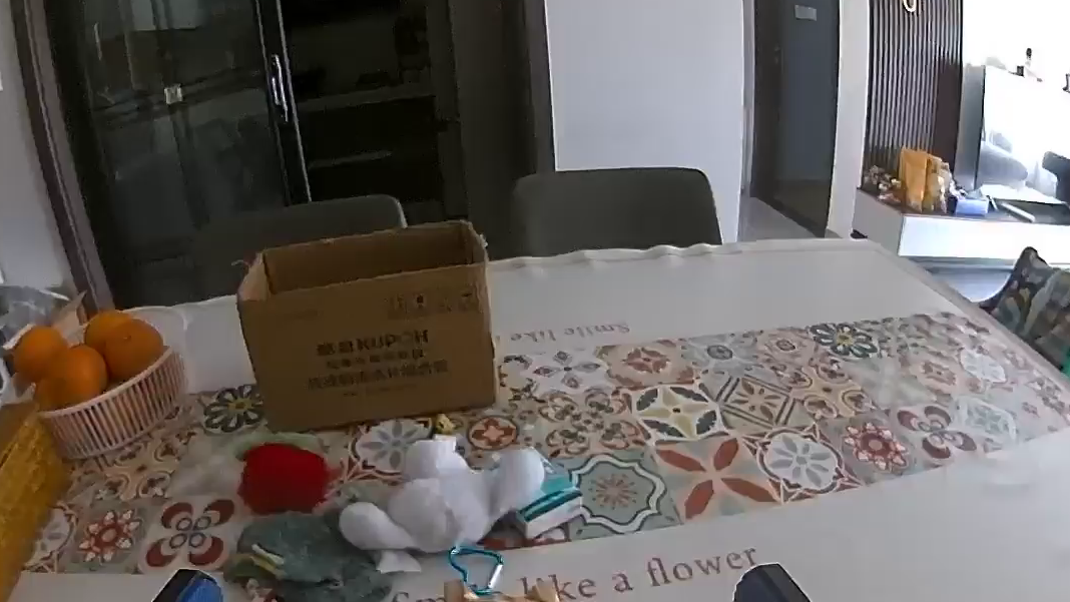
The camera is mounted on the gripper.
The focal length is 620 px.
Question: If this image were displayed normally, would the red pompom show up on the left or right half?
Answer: Left.

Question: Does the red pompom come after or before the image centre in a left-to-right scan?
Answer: Before.

